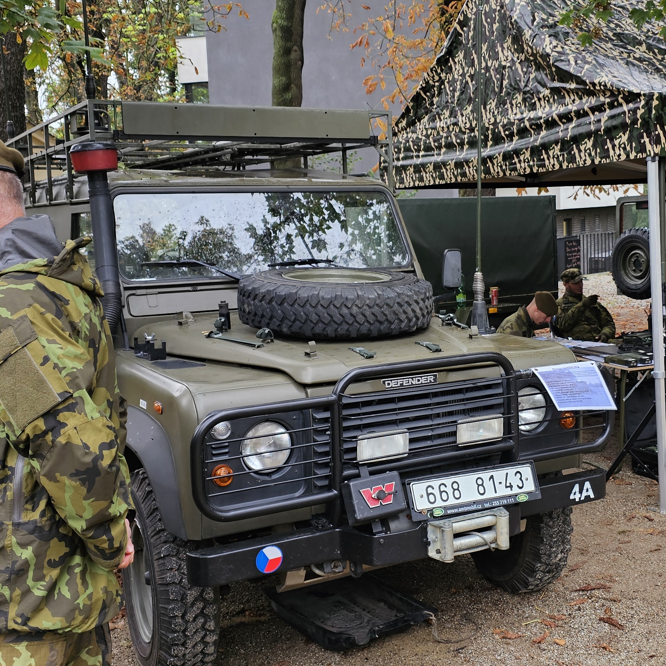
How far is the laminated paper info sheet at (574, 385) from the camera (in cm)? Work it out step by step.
Edge pixels: (532, 368), (616, 408)
Physical size ≈ 38.4 cm
Apparent size = sqrt((616 - 532)^2 + (408 - 368)^2) = 93 px
Focal length ≈ 960 px
Distance from the camera = focal length * physical size / apparent size = 960 * 38.4 / 93 = 396.4 cm
